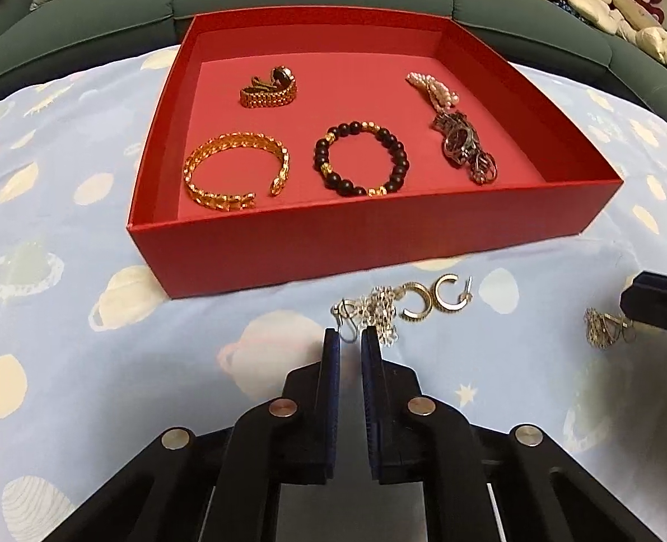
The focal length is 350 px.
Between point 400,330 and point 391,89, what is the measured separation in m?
0.202

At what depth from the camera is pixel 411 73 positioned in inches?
10.14

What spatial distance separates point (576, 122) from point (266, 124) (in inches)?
12.27

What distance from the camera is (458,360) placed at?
137 mm

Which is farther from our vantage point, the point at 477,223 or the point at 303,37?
the point at 303,37

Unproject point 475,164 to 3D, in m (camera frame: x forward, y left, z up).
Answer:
(0.194, -0.087, 0.065)

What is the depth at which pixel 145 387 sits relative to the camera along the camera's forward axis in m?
0.119

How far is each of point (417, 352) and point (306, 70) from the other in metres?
0.238

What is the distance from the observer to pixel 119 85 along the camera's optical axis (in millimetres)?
233

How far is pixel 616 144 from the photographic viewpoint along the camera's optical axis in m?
0.268

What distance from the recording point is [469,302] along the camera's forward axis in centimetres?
15.2

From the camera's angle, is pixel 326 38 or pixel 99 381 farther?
pixel 326 38

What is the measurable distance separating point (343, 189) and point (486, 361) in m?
0.110

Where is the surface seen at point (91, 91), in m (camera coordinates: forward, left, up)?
(0.229, 0.225, 0.159)

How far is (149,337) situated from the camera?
13.0 centimetres

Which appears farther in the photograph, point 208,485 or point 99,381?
point 99,381

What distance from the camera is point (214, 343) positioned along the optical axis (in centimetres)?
13.3

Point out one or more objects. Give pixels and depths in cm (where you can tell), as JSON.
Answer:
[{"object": "steel-link watch", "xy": [463, 144], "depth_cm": 19.6}, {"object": "dark round-bead bracelet", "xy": [362, 161]}, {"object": "gold mesh band", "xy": [270, 91]}, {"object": "gold leaf-link bangle", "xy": [236, 181]}, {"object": "pearl strand", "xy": [435, 88]}, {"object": "silver flower-cluster earring", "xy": [376, 309], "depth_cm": 14.7}]
